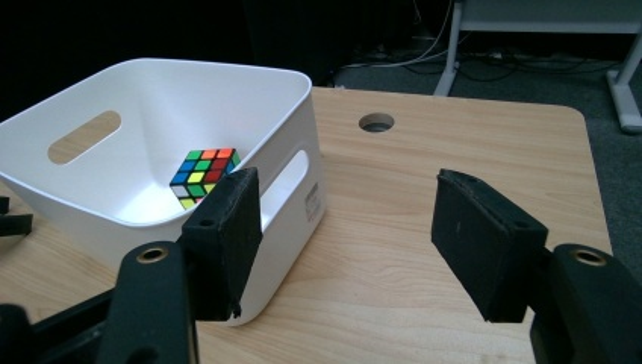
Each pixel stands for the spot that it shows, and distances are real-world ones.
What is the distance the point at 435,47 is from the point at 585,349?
86.75 inches

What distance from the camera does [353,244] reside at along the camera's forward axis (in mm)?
321

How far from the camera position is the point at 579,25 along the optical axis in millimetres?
1463

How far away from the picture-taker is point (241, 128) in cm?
35.8

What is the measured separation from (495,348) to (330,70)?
5.927ft

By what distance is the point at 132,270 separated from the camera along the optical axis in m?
0.061

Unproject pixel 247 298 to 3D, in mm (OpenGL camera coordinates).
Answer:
(-55, -88, -248)

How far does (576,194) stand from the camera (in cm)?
32.6

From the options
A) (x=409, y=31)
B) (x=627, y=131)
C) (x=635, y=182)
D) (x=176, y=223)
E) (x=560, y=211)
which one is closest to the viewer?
(x=176, y=223)

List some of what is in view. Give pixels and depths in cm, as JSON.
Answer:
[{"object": "bin", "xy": [152, 97], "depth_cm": 38.6}, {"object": "cube", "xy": [205, 173], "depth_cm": 33.4}]

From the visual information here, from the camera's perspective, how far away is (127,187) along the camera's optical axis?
401mm

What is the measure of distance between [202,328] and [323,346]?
106 mm

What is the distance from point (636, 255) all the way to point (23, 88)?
173.7cm

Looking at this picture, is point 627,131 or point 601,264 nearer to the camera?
point 601,264

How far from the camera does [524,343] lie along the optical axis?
23.6 centimetres

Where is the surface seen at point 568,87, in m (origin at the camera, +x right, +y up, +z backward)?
(1.213, 0.462, -1.595)

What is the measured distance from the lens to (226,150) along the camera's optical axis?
358 millimetres

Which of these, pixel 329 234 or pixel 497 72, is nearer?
pixel 329 234
